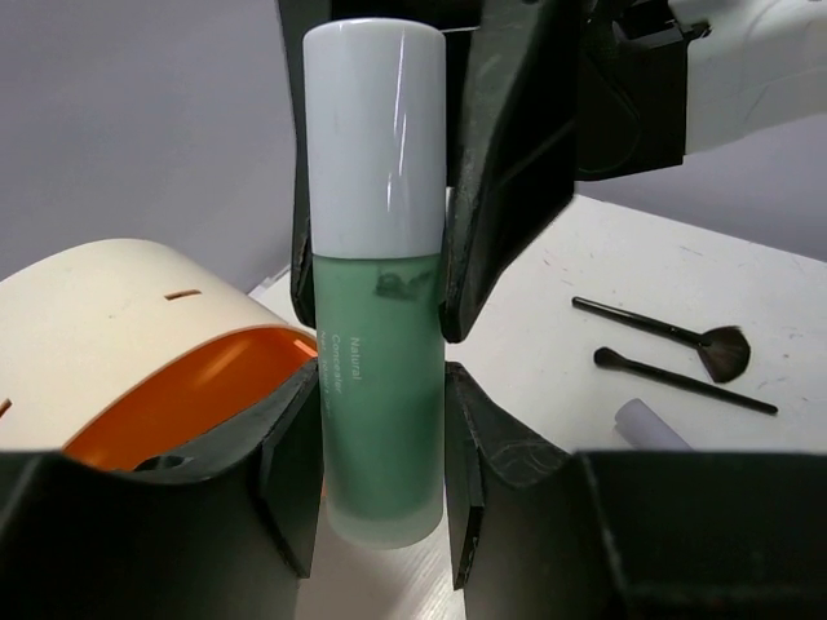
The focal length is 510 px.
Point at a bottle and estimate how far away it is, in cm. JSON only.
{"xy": [375, 71], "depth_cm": 10.2}
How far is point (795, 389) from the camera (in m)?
0.498
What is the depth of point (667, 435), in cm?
45.2
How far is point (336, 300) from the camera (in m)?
0.116
